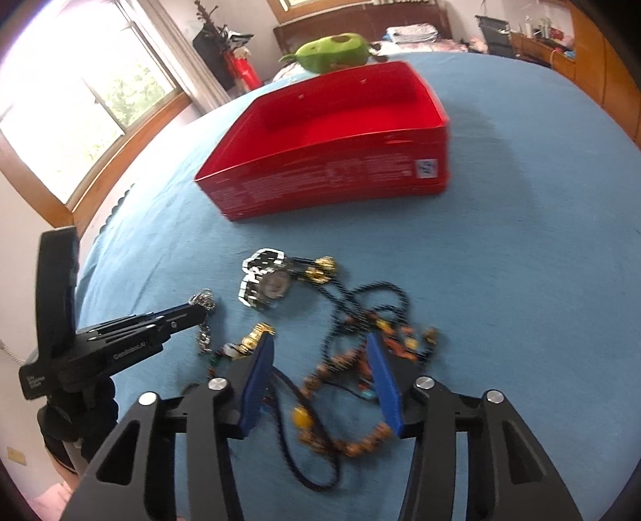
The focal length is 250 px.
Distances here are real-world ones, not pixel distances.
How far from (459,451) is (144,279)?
1.340ft

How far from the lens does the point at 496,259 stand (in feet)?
0.49

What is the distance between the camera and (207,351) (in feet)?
0.65

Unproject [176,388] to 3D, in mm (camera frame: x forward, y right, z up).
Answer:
(191, -140, -112)

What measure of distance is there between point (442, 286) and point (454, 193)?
93mm

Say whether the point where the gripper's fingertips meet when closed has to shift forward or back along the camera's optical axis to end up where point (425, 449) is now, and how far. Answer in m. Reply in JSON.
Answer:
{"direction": "back", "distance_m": 0.082}

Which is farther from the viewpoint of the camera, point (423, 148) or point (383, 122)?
point (383, 122)

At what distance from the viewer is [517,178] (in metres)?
0.17

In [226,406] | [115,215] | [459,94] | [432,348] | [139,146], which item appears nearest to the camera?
[226,406]

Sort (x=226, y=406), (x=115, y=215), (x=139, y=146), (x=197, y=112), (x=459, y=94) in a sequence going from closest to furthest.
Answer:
(x=226, y=406) < (x=459, y=94) < (x=115, y=215) < (x=139, y=146) < (x=197, y=112)

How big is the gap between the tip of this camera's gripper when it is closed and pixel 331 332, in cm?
3.9

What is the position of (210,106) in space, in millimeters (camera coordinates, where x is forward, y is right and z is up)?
(1547, -913, 1387)

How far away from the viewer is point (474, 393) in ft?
0.39

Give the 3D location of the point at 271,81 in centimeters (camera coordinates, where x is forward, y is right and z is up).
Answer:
(192.5, -50.3, 196.3)

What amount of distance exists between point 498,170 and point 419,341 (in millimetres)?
188

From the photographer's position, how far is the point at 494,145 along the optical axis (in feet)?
0.64

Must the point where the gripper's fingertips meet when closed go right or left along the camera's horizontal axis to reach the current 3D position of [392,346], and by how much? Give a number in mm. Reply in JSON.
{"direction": "right", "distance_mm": 43}

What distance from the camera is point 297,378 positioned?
16.2cm

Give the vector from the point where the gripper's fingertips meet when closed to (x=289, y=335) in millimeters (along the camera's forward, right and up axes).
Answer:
(52, -24, -10)

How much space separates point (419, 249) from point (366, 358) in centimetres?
9.1

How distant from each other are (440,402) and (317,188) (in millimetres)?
194

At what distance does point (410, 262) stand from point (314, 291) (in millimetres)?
77

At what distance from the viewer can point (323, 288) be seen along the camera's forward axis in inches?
7.37

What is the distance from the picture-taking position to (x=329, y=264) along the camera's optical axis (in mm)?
189

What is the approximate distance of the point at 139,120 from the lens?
1.16 meters

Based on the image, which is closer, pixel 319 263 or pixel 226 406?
pixel 226 406

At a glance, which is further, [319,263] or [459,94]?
[459,94]
